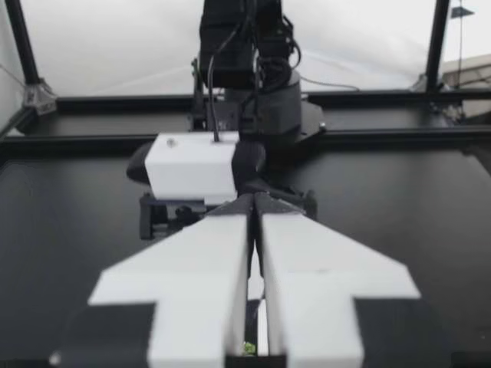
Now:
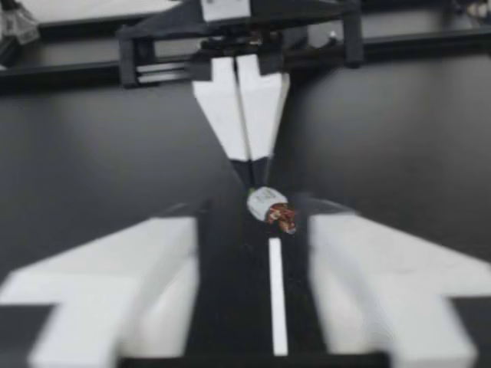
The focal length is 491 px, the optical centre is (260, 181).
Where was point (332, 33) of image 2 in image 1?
[322, 123]
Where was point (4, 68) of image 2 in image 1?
[21, 135]
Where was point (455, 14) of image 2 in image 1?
[432, 114]
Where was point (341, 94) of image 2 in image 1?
[327, 177]
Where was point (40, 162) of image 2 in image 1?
[46, 220]
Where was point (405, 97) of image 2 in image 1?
[384, 183]
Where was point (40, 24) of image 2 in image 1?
[58, 98]
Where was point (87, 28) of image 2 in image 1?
[101, 105]
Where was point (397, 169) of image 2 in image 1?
[374, 246]
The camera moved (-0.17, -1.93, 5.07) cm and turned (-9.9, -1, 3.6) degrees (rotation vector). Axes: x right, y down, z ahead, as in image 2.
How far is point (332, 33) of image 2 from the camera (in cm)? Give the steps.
In image 1: (322, 123)
Lens distortion: small
Corrected for the turn = (322, 123) rotated by (9.9, 1, -3.6) degrees = (327, 30)
Parallax in x = 327 - 332 = -5 px, too small to triangulate
Estimated depth: about 68.5 cm
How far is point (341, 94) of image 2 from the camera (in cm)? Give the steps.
In image 1: (327, 177)
Lens distortion: small
Corrected for the turn = (327, 177) rotated by (9.9, 1, -3.6) degrees = (334, 87)
Parallax in x = 334 - 341 = -7 px, too small to triangulate
Estimated depth: about 61.6 cm
